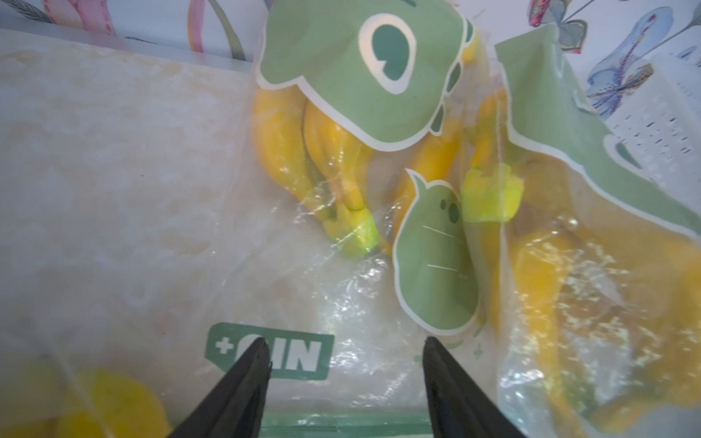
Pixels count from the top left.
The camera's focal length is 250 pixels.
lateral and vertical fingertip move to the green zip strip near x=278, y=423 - Left 40 millimetres; down 80 millimetres
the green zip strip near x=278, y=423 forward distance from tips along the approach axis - 14 millimetres
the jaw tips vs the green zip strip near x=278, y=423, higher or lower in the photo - Higher
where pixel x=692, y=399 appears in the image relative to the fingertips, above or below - Below
